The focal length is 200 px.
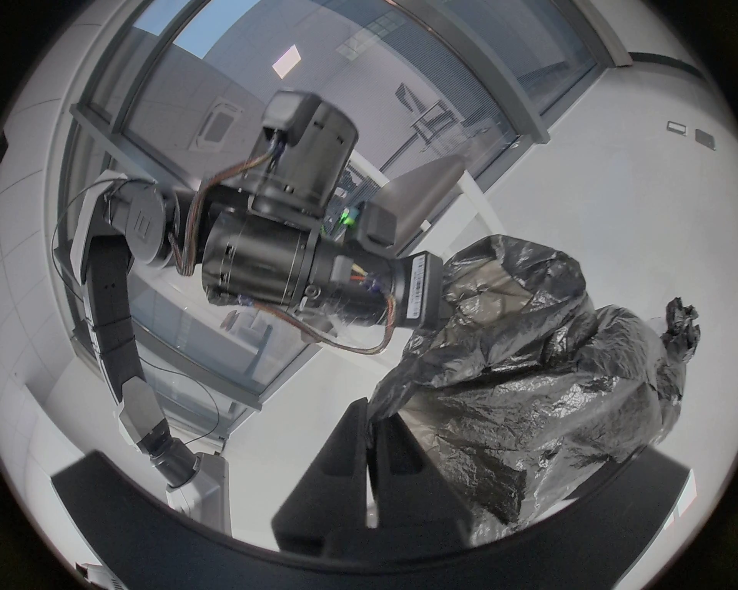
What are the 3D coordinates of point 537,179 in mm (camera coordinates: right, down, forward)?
(732, -498, 622)

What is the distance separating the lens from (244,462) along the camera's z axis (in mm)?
1246

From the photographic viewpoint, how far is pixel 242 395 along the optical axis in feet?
5.129

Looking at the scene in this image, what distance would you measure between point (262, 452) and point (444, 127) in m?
2.339

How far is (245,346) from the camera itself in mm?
1396

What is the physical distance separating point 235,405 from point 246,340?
3.864 feet

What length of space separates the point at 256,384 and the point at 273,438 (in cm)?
66.5

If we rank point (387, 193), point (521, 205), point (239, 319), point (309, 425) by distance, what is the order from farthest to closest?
point (239, 319)
point (309, 425)
point (521, 205)
point (387, 193)

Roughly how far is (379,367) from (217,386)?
74.66 inches

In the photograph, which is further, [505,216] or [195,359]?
[195,359]

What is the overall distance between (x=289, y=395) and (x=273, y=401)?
0.349m

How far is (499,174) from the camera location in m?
0.820

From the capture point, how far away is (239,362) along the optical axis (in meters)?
1.483

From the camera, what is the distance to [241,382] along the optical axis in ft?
5.263

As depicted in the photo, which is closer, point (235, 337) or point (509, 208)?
point (509, 208)

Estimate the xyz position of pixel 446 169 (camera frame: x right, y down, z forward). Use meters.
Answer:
(0.107, -0.173, 0.236)

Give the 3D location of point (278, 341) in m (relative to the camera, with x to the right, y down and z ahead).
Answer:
(-0.678, 0.348, 1.395)

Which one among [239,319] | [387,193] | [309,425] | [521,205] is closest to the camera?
[387,193]

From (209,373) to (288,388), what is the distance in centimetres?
85.0

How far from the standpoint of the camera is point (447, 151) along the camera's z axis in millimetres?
853

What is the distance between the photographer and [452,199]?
28.0cm

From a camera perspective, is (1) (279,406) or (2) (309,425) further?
(1) (279,406)

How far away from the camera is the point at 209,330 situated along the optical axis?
1283mm
